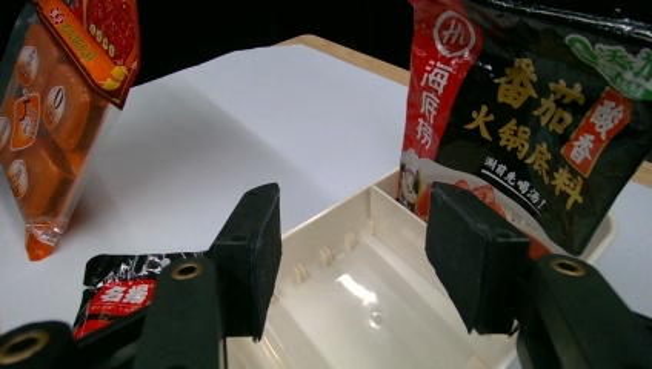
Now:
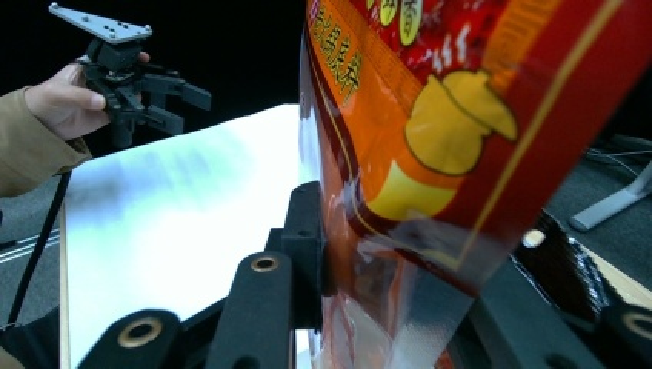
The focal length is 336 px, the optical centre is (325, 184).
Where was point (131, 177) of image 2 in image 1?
hidden
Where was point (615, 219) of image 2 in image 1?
hidden
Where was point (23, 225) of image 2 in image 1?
out of view
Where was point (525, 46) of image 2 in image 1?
moved
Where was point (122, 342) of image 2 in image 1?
on the gripper
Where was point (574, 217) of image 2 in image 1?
hidden
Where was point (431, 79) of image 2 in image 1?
moved
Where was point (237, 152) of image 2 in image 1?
[188, 97]
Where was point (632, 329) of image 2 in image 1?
on the gripper
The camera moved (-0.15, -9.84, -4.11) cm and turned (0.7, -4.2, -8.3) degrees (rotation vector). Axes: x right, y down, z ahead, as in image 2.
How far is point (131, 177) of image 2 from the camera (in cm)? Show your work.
Same point in image 1: hidden, so can't triangulate
Depth by eye ≈ 51.1 cm
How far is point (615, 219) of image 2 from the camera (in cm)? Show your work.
Same point in image 1: hidden, so can't triangulate
Depth by eye ≈ 134.4 cm
